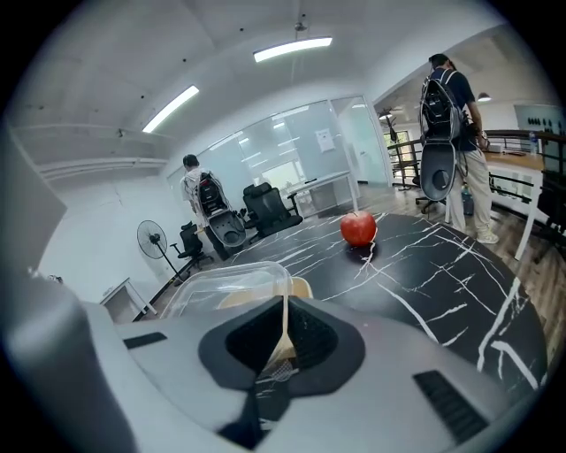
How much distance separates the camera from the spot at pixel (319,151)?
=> Depth: 2.669 m.
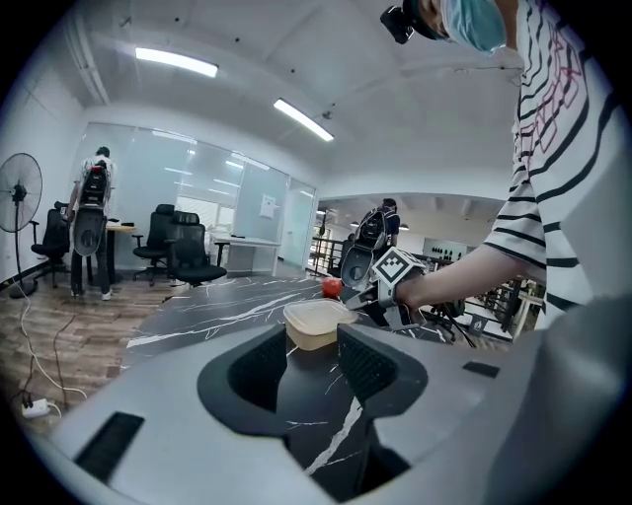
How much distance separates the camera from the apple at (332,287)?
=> Depth: 0.567 m.
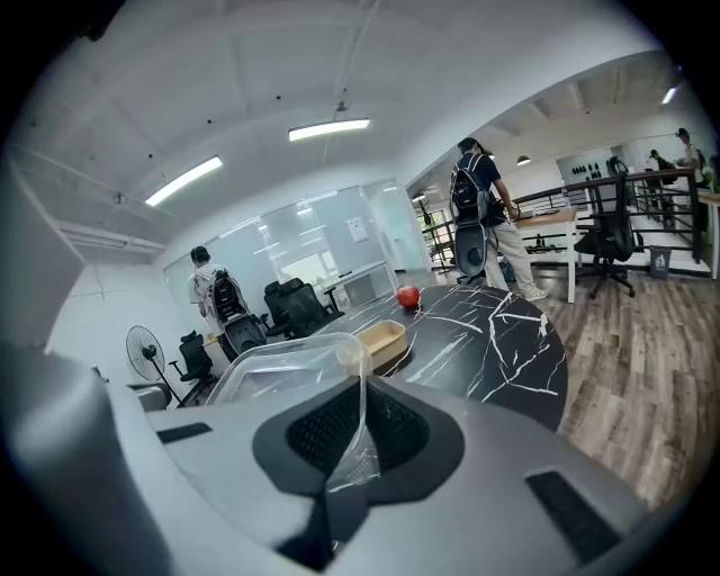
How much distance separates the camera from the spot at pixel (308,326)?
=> Depth: 2.121 m.
